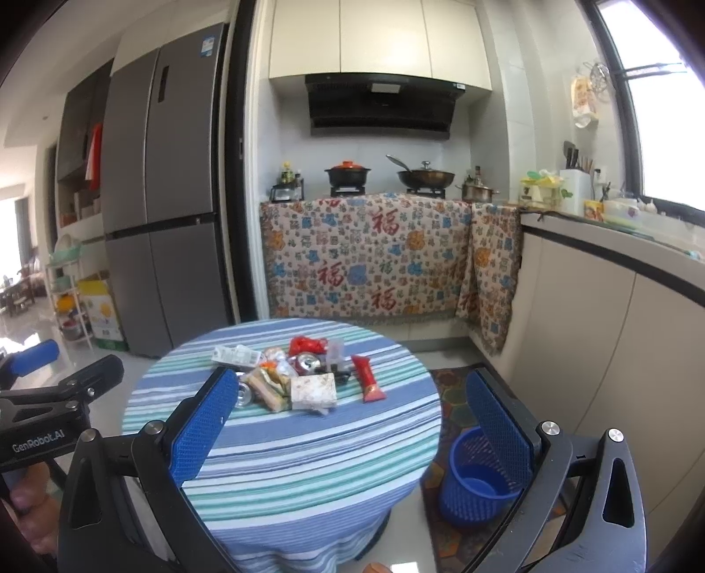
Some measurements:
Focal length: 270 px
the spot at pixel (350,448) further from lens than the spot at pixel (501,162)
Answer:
Nope
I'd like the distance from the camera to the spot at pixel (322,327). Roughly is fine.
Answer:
Looks like 77 cm.
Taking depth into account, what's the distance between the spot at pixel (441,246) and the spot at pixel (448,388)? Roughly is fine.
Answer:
My estimate is 64 cm.
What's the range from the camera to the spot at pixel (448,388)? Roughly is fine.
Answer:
Looks like 111 cm.
